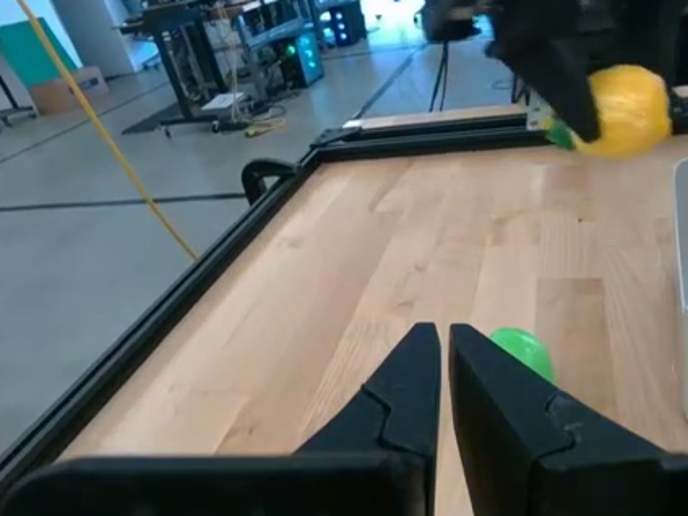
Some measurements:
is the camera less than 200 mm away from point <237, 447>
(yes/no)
No.

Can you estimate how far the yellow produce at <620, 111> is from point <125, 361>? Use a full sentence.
Measured point to point, point <125, 361> and the yellow produce at <620, 111> are 384 mm apart.

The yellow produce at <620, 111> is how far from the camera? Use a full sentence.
From the viewpoint of this photo, the yellow produce at <620, 111> is 247 mm away.

